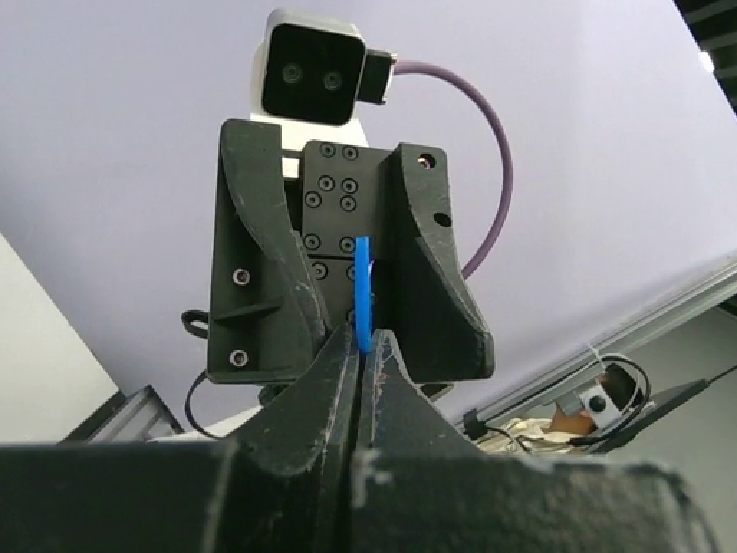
Prompt: Camera-to-surface at (59, 184) range? Reply in plain English.
Response: The distance between the lens and the surface at (59, 184) is 78.8 centimetres.

Prompt: Work out how far the surface at (582, 66) is from the camera's viewpoint. Reply in plain English.
Response: The range from the camera to the surface at (582, 66) is 74.6 centimetres.

Prompt: Distance, the surface at (527, 348) to the surface at (237, 259)? Reply in plain English.
Response: The distance of the surface at (527, 348) from the surface at (237, 259) is about 68.9 centimetres.

Prompt: How far does the camera sit from the surface at (6, 207)? Reply in plain English.
Response: From the look of it, the surface at (6, 207) is 79.4 centimetres from the camera.

Prompt: Can you tell me whether the surface at (237, 259) or the surface at (527, 348) is closer to the camera? Reply in plain English.
Response: Out of the surface at (237, 259) and the surface at (527, 348), closest to the camera is the surface at (237, 259).

